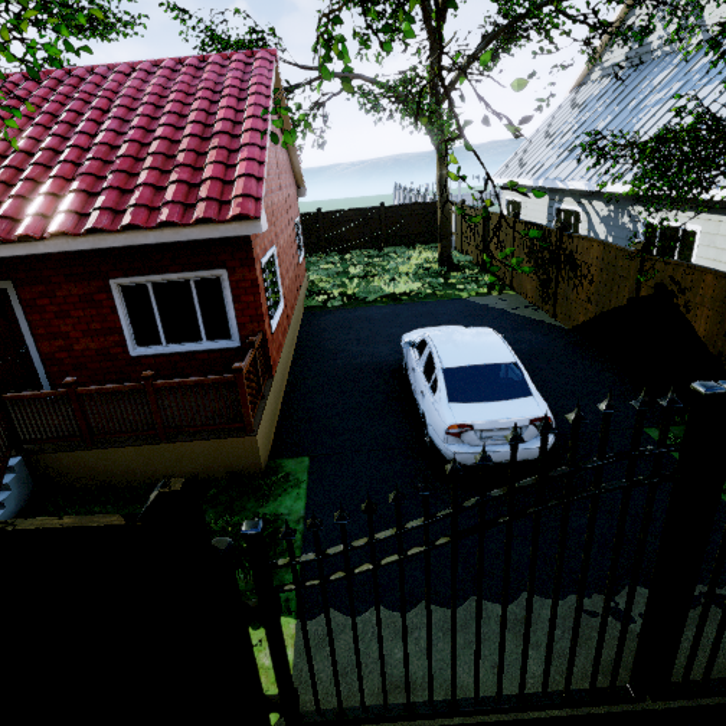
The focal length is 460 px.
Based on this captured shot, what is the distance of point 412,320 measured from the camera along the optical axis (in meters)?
13.5

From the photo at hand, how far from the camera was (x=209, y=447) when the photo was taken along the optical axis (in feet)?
22.3

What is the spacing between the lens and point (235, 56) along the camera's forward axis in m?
10.4

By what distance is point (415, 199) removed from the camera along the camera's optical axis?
3493 centimetres

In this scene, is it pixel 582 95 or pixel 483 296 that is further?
pixel 582 95

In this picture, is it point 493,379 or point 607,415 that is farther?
point 493,379

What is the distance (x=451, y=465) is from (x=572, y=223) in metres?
14.6

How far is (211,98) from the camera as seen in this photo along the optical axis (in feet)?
30.2

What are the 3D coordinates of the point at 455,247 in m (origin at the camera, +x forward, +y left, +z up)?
(23.10, -4.62, 5.80)

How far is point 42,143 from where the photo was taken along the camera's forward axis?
335 inches

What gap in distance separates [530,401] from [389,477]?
230 centimetres

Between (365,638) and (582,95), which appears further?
(582,95)

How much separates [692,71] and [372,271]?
11959 millimetres

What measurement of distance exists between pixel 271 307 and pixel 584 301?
24.0 ft

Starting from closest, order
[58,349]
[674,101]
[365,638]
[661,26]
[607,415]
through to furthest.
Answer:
[607,415], [365,638], [58,349], [674,101], [661,26]

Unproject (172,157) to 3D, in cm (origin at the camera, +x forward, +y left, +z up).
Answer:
(802, 338, 364)

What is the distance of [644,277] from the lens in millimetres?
7906

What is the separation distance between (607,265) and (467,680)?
870 centimetres

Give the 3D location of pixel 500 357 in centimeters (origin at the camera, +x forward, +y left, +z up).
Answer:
(718, -212, 8)

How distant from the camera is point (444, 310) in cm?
1420

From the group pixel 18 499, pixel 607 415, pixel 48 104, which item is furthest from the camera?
pixel 48 104

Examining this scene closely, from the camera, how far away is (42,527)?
2817mm

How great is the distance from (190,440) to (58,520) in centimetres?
392
